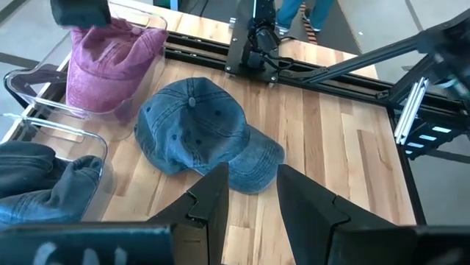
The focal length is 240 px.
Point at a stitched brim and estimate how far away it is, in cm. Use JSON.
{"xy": [253, 165], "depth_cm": 42.0}
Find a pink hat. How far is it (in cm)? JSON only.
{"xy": [116, 50], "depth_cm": 43.9}
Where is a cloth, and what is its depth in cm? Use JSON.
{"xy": [48, 185], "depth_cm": 31.7}
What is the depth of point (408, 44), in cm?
47.1
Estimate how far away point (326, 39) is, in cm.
244.9
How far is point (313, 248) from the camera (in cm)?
7.1
